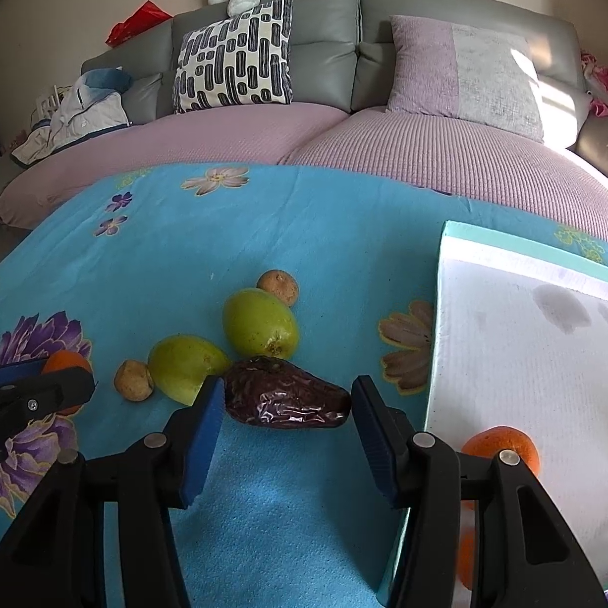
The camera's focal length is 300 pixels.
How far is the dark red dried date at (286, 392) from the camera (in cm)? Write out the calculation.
Actual span ≈ 2.8 cm
Edges: (281, 428), (291, 363)
Apparent span = √((291 - 281)² + (428 - 363)²) = 66 px
Depth = focal length · actual span / apparent span = 300 · 2.8 / 66 = 12.7 cm
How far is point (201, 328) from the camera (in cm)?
19.1
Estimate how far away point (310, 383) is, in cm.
12.3
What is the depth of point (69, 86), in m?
1.10
